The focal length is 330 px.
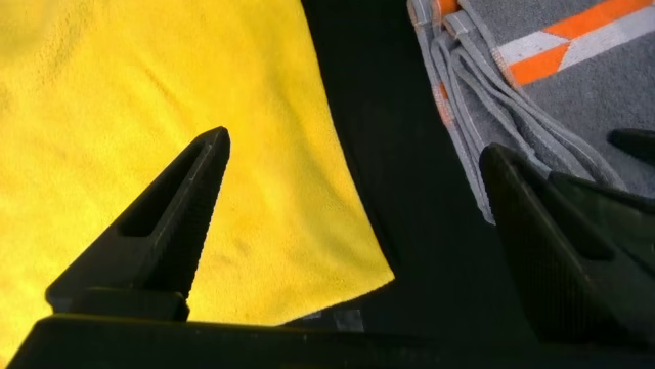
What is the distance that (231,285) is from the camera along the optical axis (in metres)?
0.226

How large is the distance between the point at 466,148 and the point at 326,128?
0.104 meters

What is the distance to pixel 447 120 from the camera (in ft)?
0.798

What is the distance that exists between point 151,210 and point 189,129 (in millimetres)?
150

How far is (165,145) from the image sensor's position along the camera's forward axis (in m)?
0.222

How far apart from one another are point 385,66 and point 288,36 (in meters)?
0.073

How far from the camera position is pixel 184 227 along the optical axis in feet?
0.292

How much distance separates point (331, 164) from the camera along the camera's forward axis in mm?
235

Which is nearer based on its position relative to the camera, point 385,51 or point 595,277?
point 595,277

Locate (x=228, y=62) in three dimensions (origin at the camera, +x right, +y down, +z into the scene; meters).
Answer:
(-0.063, -0.083, 0.225)

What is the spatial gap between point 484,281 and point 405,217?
82 millimetres

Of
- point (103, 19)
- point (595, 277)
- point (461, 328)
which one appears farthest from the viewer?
point (461, 328)

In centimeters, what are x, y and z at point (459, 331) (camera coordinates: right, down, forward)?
(10.7, 11.5, 25.4)

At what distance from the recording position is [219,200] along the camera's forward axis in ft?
0.745

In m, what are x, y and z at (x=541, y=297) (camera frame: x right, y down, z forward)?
(0.059, 0.031, 0.087)

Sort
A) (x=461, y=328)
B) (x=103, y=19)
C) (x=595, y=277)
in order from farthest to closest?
(x=461, y=328)
(x=103, y=19)
(x=595, y=277)

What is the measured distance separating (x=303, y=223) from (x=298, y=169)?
38 mm

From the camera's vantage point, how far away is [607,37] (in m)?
0.221

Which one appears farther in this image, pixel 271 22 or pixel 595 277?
pixel 271 22

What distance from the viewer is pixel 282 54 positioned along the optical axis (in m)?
0.229

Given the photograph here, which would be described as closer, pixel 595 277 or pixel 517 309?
pixel 595 277

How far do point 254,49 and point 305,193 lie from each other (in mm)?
105

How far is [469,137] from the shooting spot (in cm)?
24.0
